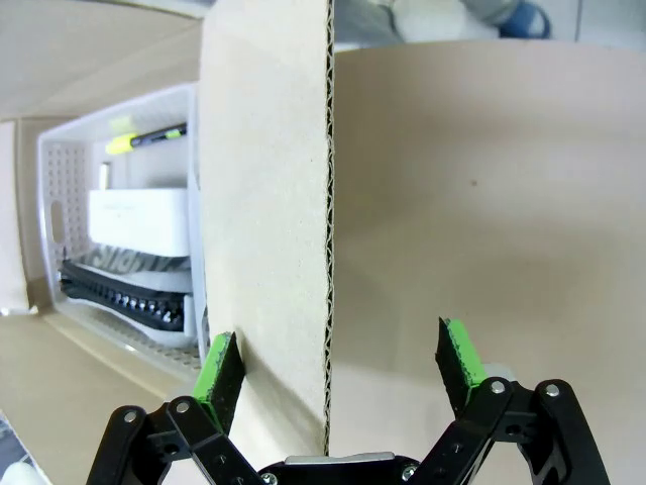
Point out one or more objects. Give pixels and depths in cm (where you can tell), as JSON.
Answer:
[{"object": "black pouch", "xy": [115, 288]}, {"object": "white basket", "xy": [61, 171], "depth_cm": 39.2}]

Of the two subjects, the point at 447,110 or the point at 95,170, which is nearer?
the point at 447,110

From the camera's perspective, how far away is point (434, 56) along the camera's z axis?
0.709 feet

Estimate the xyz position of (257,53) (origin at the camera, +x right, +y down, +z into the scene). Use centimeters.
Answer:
(-2.3, -6.9, 11.5)

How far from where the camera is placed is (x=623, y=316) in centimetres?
18.3

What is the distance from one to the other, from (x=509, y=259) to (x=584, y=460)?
0.17 meters

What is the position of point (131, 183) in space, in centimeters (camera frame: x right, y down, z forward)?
(-21.9, -7.6, 37.6)

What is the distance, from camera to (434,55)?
21.6 centimetres

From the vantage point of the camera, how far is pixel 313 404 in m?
0.12

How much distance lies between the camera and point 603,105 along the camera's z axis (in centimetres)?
16.9

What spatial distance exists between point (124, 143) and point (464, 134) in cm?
34.8

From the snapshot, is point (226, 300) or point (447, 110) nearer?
point (226, 300)

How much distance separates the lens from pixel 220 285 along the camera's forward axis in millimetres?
149

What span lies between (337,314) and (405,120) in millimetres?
153

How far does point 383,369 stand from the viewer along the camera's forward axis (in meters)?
0.27

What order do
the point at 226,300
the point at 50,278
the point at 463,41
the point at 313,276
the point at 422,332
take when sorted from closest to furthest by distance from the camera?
the point at 313,276
the point at 226,300
the point at 463,41
the point at 422,332
the point at 50,278

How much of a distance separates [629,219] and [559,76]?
0.10 m

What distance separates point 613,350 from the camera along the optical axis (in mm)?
188
